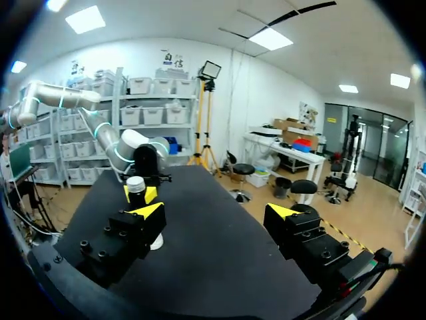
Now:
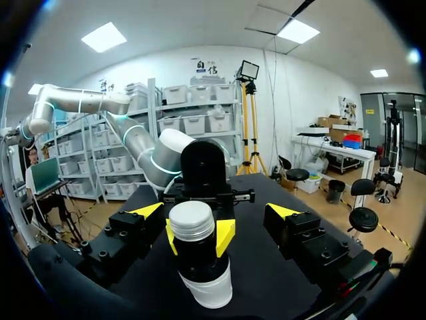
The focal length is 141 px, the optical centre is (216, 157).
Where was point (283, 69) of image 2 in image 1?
[248, 70]
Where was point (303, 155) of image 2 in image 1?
[254, 151]
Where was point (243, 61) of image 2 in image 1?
[207, 61]
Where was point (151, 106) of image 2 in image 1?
[116, 94]
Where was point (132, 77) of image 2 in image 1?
[102, 61]
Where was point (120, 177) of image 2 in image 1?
[82, 162]
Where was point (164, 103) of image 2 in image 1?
[128, 92]
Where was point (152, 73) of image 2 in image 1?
[122, 60]
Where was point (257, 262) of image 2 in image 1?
[181, 225]
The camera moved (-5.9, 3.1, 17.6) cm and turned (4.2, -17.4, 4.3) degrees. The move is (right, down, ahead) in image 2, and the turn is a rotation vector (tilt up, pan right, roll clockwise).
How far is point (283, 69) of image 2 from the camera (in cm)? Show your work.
Same point in image 1: (248, 70)
Lens distortion: too large to triangulate
Depth by eye ≈ 218.3 cm
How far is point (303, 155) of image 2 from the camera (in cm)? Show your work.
Same point in image 1: (254, 151)
Lens distortion: too large to triangulate
Depth by eye ≈ 242.5 cm
